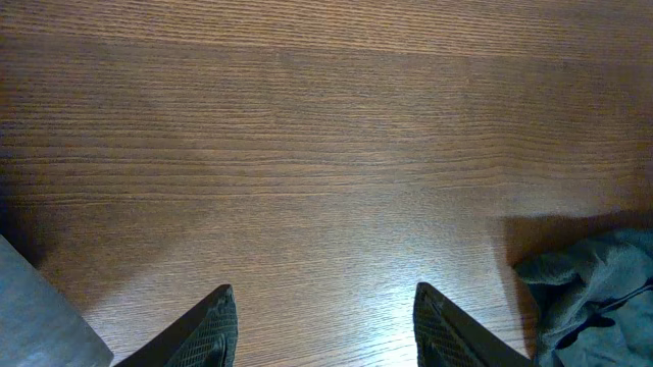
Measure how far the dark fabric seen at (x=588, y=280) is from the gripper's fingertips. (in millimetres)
301 mm in a straight line.
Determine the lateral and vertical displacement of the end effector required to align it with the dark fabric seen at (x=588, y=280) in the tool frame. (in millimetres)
Move 227 mm to the right and 129 mm down.
